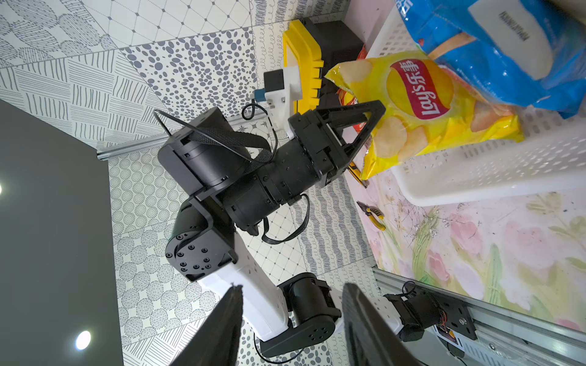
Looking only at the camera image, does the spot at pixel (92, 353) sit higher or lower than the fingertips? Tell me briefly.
The spot at pixel (92, 353) is lower in the camera image.

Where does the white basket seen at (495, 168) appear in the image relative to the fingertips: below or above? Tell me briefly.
The white basket seen at (495, 168) appears above the fingertips in the image.

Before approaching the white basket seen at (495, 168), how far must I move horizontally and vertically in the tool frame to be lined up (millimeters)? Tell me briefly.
It's 270 mm to the right and 22 mm down.

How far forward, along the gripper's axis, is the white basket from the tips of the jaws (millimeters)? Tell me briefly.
Approximately 188 mm.

